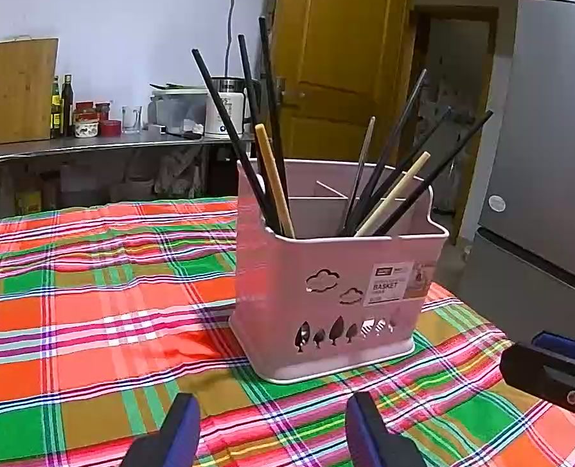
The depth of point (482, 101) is 262.2 cm.
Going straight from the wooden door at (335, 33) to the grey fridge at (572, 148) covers 116.5 cm.
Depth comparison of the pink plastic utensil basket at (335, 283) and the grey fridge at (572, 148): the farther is the grey fridge.
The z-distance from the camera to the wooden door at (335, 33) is 163.8 cm.
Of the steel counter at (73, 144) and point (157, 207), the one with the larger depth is the steel counter at (73, 144).
